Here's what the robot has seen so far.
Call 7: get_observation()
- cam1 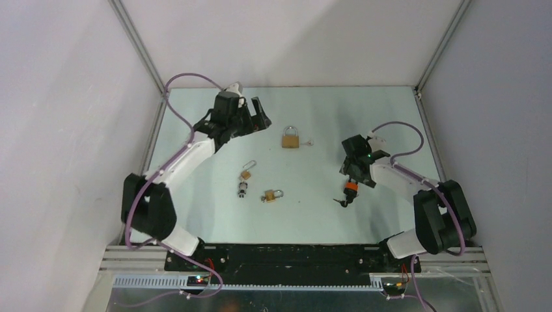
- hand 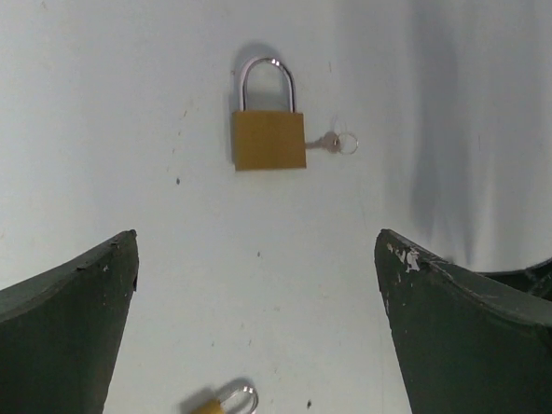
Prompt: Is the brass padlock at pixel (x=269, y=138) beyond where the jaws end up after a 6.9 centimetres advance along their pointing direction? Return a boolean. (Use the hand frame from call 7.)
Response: True

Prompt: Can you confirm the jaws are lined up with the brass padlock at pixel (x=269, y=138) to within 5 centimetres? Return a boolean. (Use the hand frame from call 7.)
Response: False

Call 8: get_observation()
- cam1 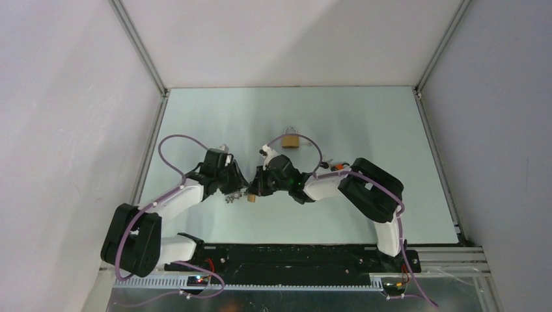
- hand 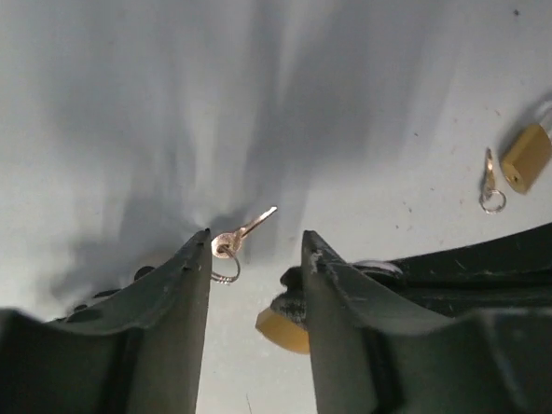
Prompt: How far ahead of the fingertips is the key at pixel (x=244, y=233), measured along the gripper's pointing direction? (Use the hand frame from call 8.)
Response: I'd say 2.1 centimetres.

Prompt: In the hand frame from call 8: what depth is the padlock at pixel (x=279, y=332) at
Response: About 17.0 centimetres.

